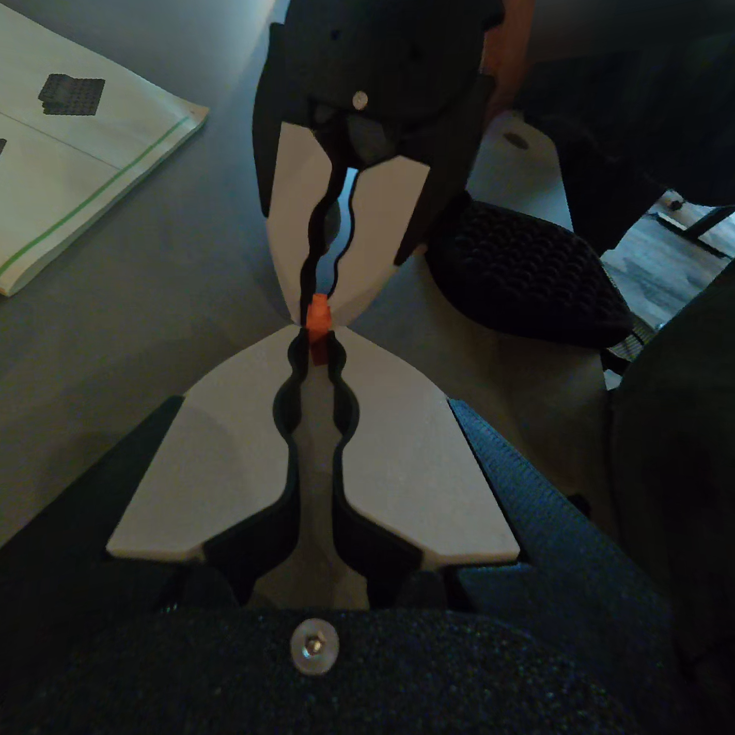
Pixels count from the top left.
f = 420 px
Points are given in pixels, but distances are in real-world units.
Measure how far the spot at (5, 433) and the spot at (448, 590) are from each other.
Around 160 millimeters, point to point.

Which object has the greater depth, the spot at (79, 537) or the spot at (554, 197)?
The spot at (554, 197), by depth.

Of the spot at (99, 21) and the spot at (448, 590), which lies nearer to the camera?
The spot at (448, 590) is nearer the lens.

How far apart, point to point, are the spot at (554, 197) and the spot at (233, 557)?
That's roughly 511 millimeters.

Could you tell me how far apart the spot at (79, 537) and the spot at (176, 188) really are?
Just about 230 millimeters.

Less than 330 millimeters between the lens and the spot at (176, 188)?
Yes

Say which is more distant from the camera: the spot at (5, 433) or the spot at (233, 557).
The spot at (5, 433) is further away.

